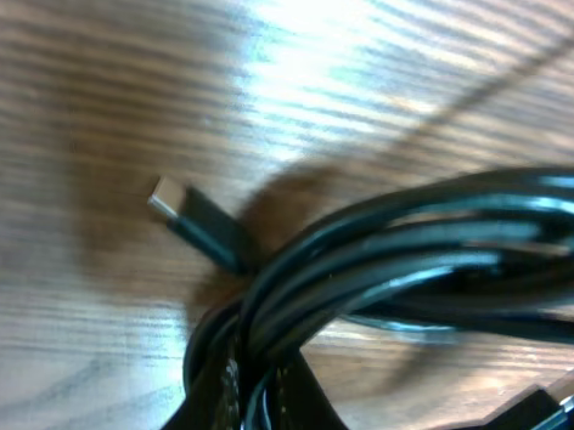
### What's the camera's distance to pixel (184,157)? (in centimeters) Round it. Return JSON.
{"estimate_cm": 9}

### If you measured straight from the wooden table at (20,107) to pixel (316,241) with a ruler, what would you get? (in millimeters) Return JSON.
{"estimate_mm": 72}

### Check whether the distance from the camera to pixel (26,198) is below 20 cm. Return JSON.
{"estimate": true}

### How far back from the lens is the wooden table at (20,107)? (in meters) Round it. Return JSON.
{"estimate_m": 0.08}

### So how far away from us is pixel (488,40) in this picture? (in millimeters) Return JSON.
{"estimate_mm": 100}

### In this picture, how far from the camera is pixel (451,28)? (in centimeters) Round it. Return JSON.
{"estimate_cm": 10}

